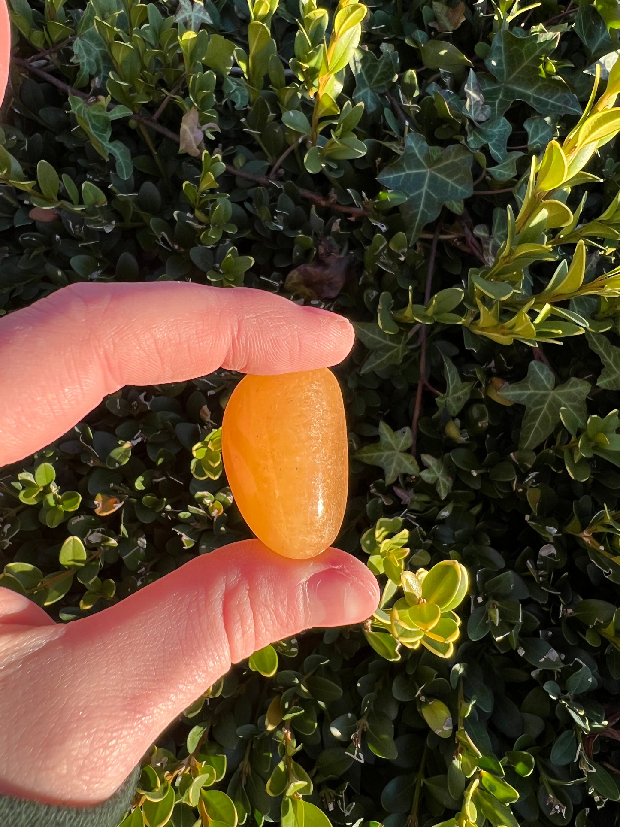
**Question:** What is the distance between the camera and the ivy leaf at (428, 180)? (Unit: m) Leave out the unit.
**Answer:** 0.226

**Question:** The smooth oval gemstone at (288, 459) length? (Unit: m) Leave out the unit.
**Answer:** 0.042

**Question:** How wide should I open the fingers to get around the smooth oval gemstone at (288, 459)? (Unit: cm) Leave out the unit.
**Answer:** 2.9

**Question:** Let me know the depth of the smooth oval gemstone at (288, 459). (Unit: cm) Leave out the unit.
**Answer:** 20.0

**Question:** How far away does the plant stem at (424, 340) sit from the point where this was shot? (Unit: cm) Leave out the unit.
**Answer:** 22.7

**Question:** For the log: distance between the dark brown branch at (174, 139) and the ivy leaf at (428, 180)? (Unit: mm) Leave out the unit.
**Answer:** 69

